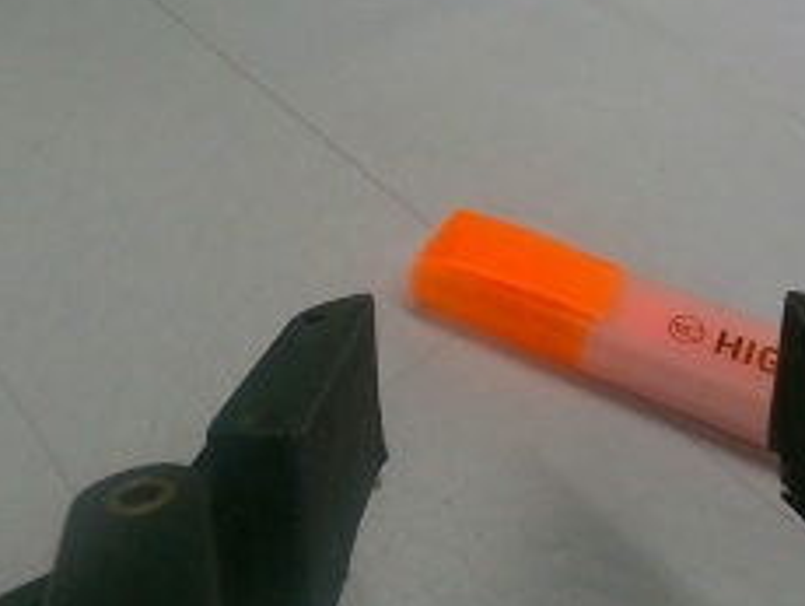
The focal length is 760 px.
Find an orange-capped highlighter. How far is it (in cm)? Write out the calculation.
Location: (544, 295)
Edge pixels: (583, 370), (622, 272)
Span in the image = √((622 - 583)² + (370 - 272)²) = 105 px
Physical span ≈ 2.2 cm
Distance from the camera = focal length · physical span / span in the image = 760 · 2.2 / 105 = 15.9 cm
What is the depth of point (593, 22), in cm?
24.8
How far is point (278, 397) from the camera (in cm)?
7.4
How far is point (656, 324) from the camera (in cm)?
15.0
